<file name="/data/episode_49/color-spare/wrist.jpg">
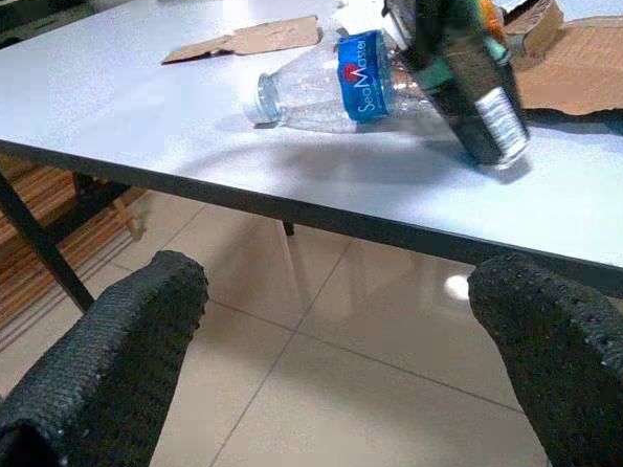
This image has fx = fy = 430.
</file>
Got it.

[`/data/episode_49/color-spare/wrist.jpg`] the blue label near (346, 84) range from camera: 24 cm
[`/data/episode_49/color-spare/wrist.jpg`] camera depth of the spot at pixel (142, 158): 28 cm
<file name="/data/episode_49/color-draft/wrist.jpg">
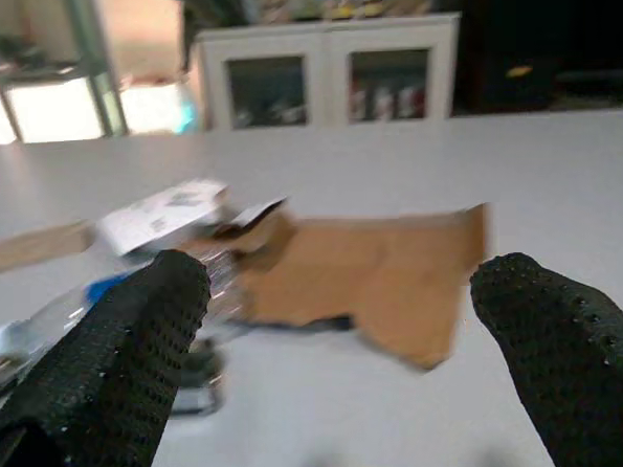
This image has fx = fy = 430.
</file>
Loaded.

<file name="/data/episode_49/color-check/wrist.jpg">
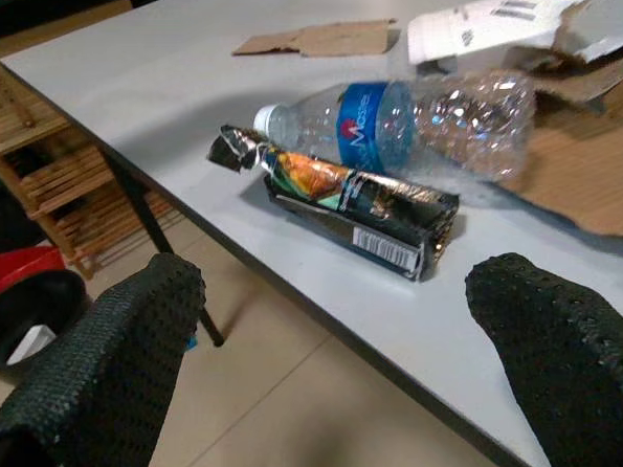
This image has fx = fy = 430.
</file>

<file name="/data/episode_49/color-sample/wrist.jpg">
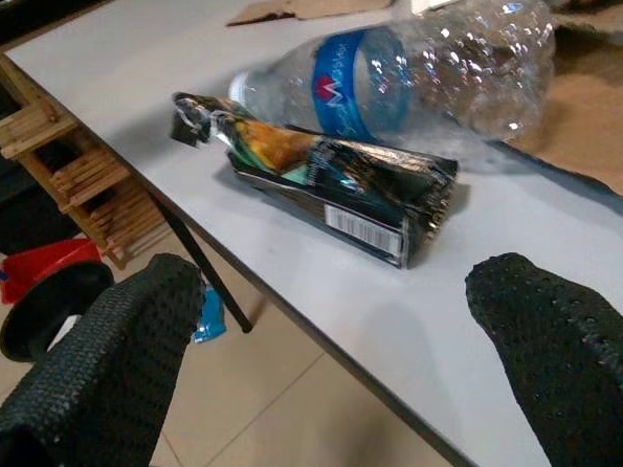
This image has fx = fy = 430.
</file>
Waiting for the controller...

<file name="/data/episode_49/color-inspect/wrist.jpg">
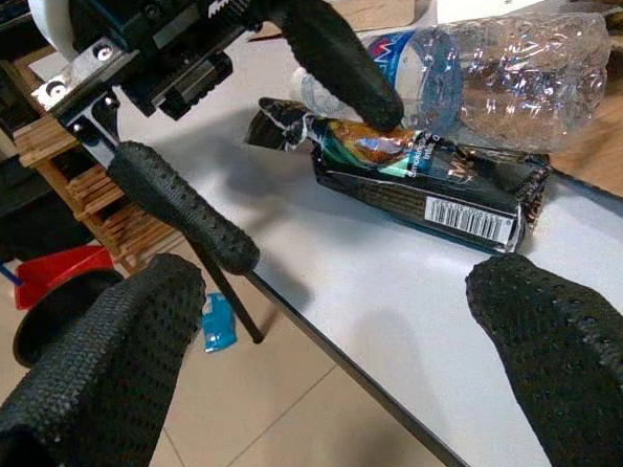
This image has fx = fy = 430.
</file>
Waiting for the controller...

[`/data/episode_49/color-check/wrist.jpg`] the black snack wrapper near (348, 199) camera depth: 19 cm
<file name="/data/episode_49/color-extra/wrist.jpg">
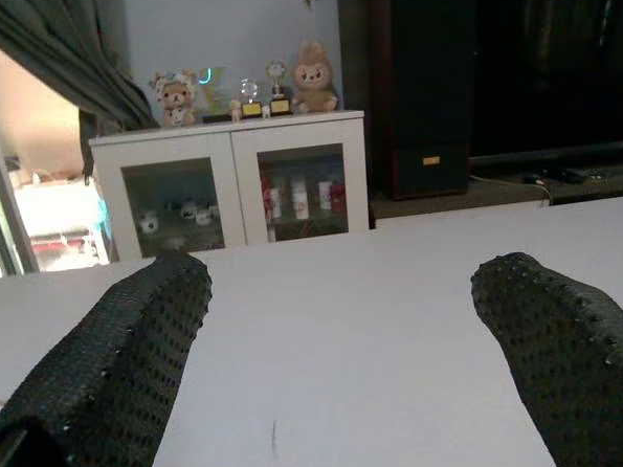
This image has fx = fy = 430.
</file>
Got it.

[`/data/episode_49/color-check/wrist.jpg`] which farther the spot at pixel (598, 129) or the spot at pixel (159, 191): the spot at pixel (159, 191)
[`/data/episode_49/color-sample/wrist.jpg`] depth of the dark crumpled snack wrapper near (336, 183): 16 cm
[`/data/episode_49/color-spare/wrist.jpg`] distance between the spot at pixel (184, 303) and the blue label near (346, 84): 19 cm
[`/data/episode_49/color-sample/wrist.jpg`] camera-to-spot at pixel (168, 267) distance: 9 cm
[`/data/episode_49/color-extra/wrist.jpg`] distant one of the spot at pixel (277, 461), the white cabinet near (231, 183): the white cabinet near (231, 183)
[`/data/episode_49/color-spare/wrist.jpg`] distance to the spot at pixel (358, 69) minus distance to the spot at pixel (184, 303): 14 cm
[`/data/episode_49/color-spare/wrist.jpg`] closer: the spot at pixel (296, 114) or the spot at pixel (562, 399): the spot at pixel (562, 399)
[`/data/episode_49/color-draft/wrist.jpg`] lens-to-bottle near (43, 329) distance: 27 cm
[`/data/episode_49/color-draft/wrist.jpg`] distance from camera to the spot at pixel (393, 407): 22 cm
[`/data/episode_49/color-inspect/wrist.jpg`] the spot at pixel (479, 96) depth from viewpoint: 16 cm
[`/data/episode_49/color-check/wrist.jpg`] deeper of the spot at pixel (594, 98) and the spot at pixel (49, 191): the spot at pixel (49, 191)
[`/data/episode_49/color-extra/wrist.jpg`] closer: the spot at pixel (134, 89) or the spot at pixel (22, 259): the spot at pixel (134, 89)
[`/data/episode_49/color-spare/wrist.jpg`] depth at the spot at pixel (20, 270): 118 cm
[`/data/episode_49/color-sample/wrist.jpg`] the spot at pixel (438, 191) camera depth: 16 cm
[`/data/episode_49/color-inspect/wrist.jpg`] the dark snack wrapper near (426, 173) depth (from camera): 16 cm
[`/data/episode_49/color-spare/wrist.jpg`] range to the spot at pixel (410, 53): 17 cm
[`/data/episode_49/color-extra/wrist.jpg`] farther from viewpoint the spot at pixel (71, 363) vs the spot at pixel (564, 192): the spot at pixel (564, 192)
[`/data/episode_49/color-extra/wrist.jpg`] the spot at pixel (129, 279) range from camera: 8 cm
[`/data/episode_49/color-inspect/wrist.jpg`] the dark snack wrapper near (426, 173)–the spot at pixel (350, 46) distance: 6 cm
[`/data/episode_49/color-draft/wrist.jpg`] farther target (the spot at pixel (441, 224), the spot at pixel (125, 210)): the spot at pixel (125, 210)
